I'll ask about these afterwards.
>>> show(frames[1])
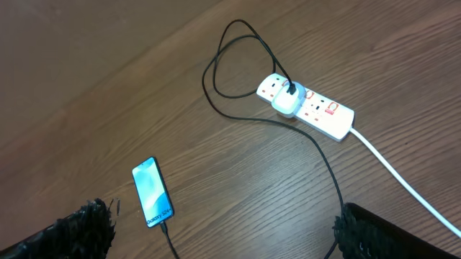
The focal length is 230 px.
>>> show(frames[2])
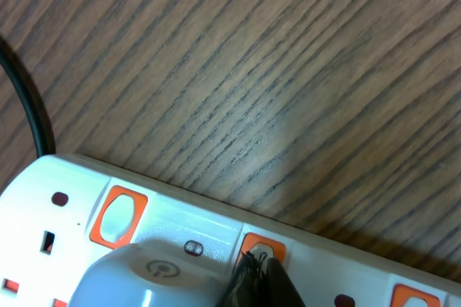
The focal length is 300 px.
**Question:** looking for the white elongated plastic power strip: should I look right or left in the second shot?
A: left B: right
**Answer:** A

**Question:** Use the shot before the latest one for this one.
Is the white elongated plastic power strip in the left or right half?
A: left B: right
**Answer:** B

